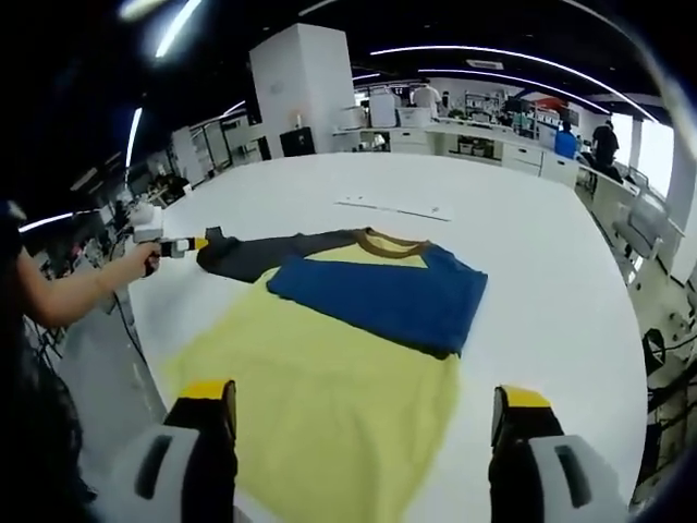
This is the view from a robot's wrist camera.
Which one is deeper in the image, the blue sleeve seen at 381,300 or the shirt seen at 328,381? the blue sleeve
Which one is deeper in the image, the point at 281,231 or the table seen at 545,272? the point at 281,231
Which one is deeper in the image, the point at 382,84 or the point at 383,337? the point at 382,84
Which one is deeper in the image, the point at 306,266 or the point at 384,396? the point at 306,266
